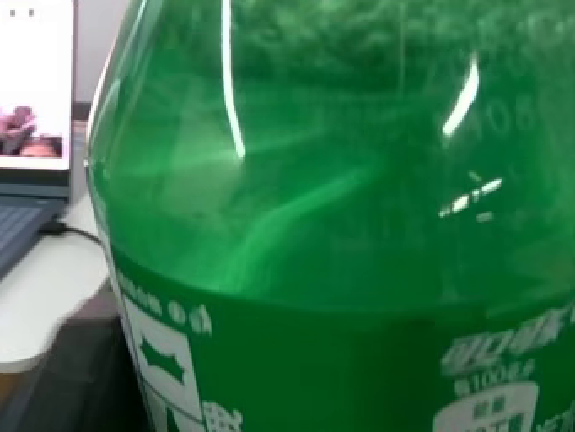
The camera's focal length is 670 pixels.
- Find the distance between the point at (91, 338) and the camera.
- 0.073 meters
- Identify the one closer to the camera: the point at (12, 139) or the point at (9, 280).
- the point at (9, 280)
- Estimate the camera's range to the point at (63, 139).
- 0.732 meters
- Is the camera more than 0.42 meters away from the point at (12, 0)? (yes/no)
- yes
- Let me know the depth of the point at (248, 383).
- 0.057 meters
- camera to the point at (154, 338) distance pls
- 0.060 meters
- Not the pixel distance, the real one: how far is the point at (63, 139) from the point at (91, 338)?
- 0.702 meters
